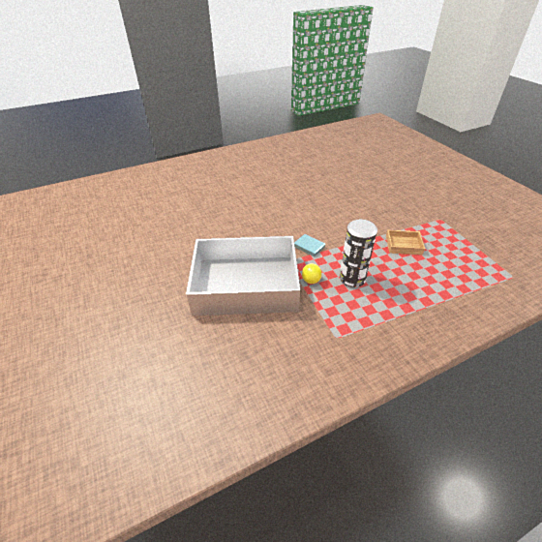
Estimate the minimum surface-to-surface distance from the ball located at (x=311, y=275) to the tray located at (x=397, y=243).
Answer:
7.0 in
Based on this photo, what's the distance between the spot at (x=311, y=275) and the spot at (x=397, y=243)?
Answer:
9.7 in
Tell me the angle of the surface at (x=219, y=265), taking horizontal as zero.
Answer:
0 degrees
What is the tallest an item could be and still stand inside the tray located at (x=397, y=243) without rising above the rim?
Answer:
0.6 in
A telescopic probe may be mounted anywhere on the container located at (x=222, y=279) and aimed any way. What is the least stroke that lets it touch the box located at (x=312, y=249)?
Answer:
1.2 in
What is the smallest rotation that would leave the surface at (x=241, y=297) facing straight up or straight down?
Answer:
89 degrees
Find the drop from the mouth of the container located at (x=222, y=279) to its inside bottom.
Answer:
2.1 in
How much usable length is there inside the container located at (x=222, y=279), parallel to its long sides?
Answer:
7.6 in
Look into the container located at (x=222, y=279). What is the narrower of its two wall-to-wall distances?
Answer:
5.8 in
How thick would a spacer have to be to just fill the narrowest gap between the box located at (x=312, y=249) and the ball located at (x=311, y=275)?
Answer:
2.2 in
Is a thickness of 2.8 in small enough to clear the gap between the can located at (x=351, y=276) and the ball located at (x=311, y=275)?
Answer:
No
